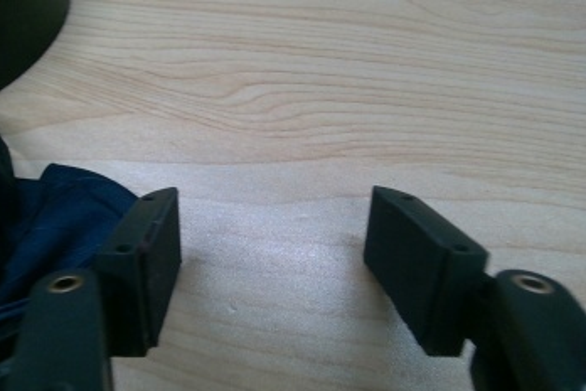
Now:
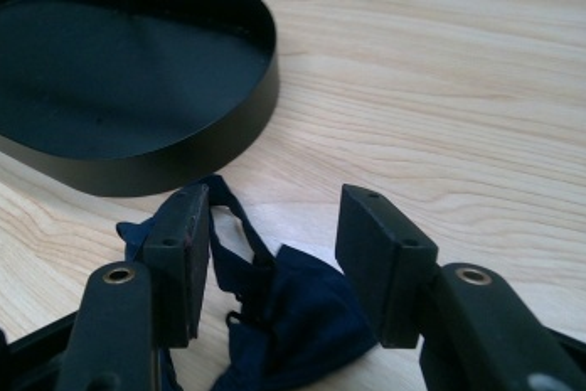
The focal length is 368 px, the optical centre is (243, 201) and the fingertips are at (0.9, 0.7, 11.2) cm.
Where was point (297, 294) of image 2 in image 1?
[54, 211]
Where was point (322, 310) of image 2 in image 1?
[79, 223]
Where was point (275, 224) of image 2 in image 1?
[50, 147]
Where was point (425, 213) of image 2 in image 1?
[219, 108]
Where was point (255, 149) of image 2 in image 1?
[36, 71]
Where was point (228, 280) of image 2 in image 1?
out of view
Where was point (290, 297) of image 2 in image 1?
[43, 216]
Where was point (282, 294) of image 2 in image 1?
[36, 214]
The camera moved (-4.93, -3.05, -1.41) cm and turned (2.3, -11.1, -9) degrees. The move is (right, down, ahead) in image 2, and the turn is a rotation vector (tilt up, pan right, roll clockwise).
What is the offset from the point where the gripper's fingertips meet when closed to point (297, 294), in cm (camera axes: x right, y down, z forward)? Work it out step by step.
Match in image 1: (54, 211)
Lens distortion: small
Without the rotation = (54, 211) rotated by (-2.3, 11.1, 9) degrees = (136, 202)
Disparity in x = 136 - 297 = -161 px
Pixels from centre = 136 - 243 = -107 px
Depth = (focal length · move right - pixels from centre · move ahead) / disparity = (368 · (-4.93) - (-107) · (-1.41)) / (-161) = (-1814.24 - 150.87) / (-161) = -1965.11 / (-161) = 12.2 cm
Right of the camera = (x - centre x) · depth / focal length = (297 - 243) · 12.2 / 368 = 1.8 cm
Down from the camera = (y - centre y) · depth / focal length = (294 - 201) · 12.2 / 368 = 3.1 cm
Offset = (right, down, depth) - fingertips = (1.8, 3.1, 12.2) - (0.9, 0.7, 11.2) = (0.9, 2.4, 1.0) cm
Between the fingers? no
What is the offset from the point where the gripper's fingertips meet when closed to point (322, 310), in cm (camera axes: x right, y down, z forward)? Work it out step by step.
Match in image 1: (79, 223)
Lens distortion: small
Without the rotation = (79, 223) rotated by (-2.3, 11.1, 9) degrees = (156, 217)
Disparity in x = 156 - 322 = -166 px
Pixels from centre = 156 - 243 = -87 px
Depth = (focal length · move right - pixels from centre · move ahead) / disparity = (368 · (-4.93) - (-87) · (-1.41)) / (-166) = (-1814.24 - 122.67) / (-166) = -1936.91 / (-166) = 11.7 cm
Right of the camera = (x - centre x) · depth / focal length = (322 - 243) · 11.7 / 368 = 2.5 cm
Down from the camera = (y - centre y) · depth / focal length = (310 - 201) · 11.7 / 368 = 3.5 cm
Offset = (right, down, depth) - fingertips = (2.5, 3.5, 11.7) - (0.9, 0.7, 11.2) = (1.6, 2.8, 0.5) cm
Between the fingers? no
